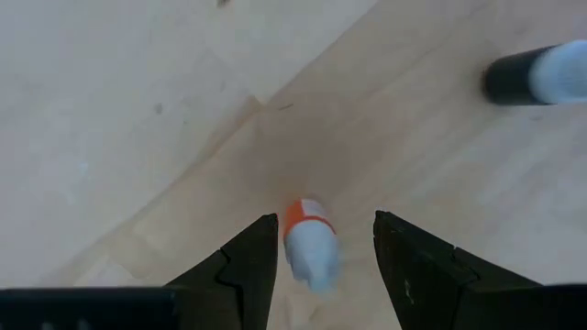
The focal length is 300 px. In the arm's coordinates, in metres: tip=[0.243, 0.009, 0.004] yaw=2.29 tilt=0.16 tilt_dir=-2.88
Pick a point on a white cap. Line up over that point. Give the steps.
White cap: at (307, 247)
Spot straight below the gripper: (323, 219)
Error right in the image ≈ -0.008 m
Error up in the image ≈ -0.003 m
Image right, in the arm's axes = (cos(yaw), sin(yaw)) = (cos(2.29), sin(2.29)) = (-0.659, 0.752)
Image up, in the arm's axes = (-sin(yaw), cos(yaw)) = (-0.752, -0.659)
Move = error right · image right + error up · image up = -0.008 · (-0.659, 0.752) + (-0.003) · (-0.752, -0.659) = (0.008, -0.004) m
Target = tip + move = (0.243, 0.009) + (0.008, -0.004) = (0.251, 0.005) m
Length of the move = √(0.008² + (-0.004)²) = 0.009 m
Already lined up (within 0.02 m)? 0.009 < 0.02, so yes
